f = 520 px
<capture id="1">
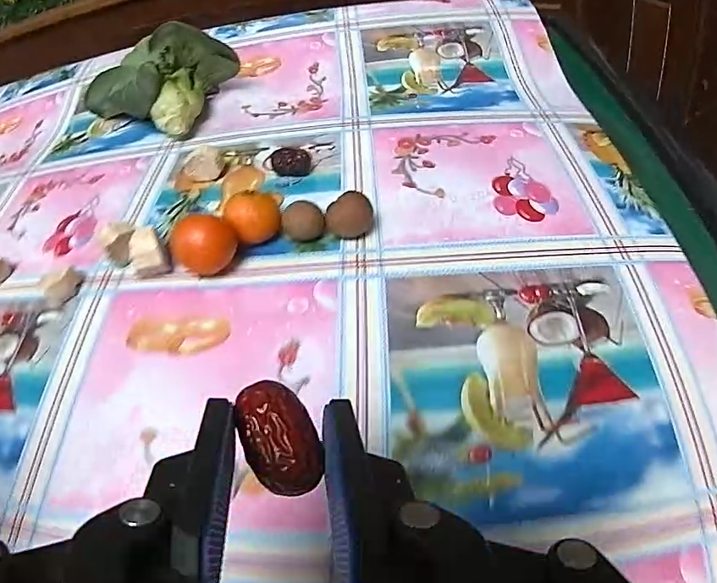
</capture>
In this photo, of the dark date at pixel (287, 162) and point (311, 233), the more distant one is the dark date at pixel (287, 162).
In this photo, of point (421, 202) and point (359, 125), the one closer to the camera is point (421, 202).
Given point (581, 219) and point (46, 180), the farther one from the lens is point (46, 180).
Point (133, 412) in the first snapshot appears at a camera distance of 20.5 centimeters.
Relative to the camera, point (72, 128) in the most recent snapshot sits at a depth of 41.5 centimeters.
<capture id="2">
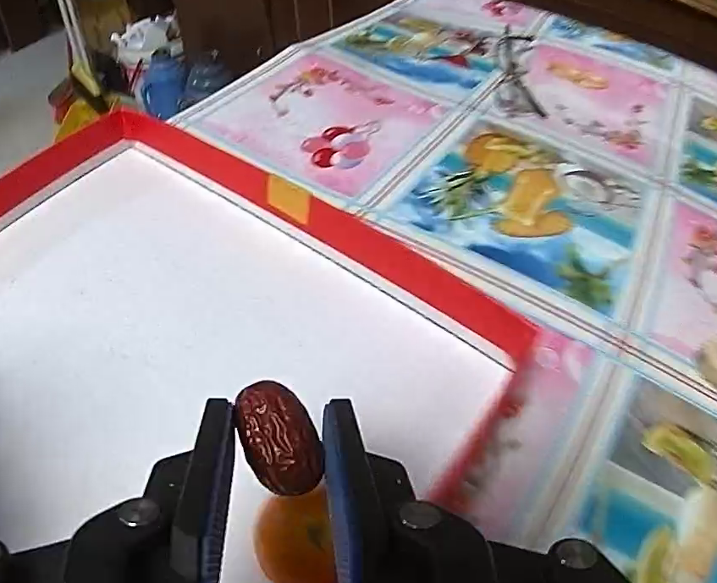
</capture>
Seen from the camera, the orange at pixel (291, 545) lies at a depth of 12.3 centimeters.
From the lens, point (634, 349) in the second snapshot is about 20.3 centimeters away.
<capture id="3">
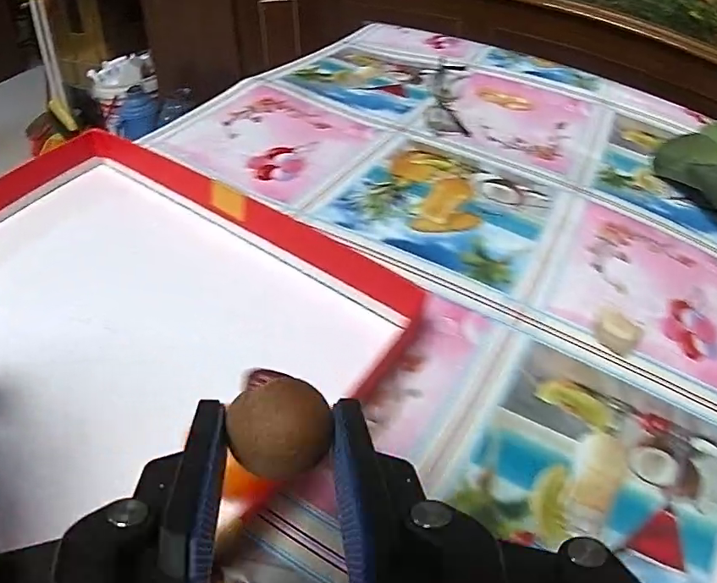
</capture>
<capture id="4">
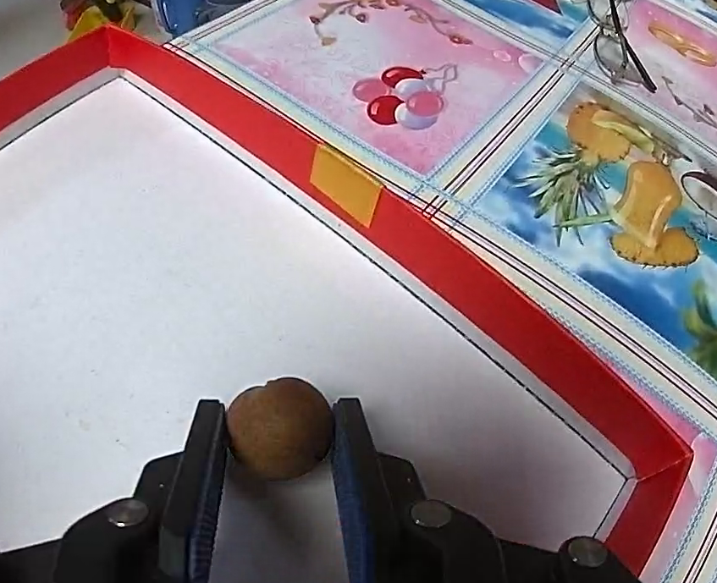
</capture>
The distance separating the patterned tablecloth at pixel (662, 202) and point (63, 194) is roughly 23.3 centimeters.
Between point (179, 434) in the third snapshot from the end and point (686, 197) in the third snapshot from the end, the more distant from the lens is point (686, 197) in the third snapshot from the end.
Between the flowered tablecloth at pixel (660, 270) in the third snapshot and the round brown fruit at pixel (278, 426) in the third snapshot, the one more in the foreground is the round brown fruit.
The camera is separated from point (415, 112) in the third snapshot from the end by 32.9 centimeters.
